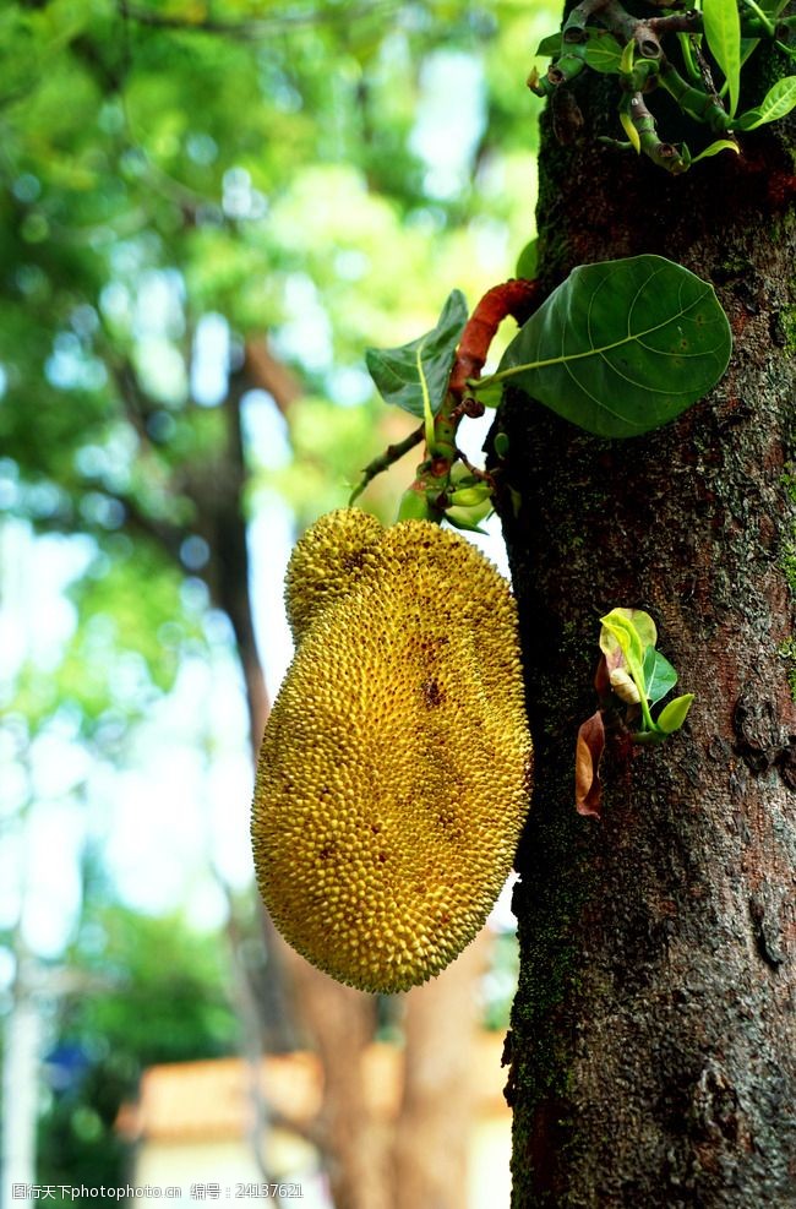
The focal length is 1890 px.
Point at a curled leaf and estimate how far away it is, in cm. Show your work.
Position in the image: (589, 766)
Opposite edges: (587, 815), (598, 709)
Size in the image = sqrt((598 - 587)^2 + (815 - 709)^2) = 107 px
Physical size: about 6.1 cm
Depth = focal length * physical size / size in the image = 1890 * 6.1 / 107 = 107.7 cm
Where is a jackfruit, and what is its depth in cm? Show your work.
Position in the image: (392, 752)
Opposite edges: (377, 987), (407, 521)
Size in the image = sqrt((407 - 377)^2 + (987 - 521)^2) = 467 px
Physical size: about 27.9 cm
Depth = focal length * physical size / size in the image = 1890 * 27.9 / 467 = 112.9 cm
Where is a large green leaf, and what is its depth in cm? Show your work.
Position in the image: (621, 347)
Opposite edges: (476, 388), (726, 320)
Size in the image = sqrt((726 - 476)^2 + (388 - 320)^2) = 259 px
Physical size: about 15.2 cm
Depth = focal length * physical size / size in the image = 1890 * 15.2 / 259 = 110.9 cm
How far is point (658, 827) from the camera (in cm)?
106.8
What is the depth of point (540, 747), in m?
1.15
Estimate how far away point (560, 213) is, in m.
1.22
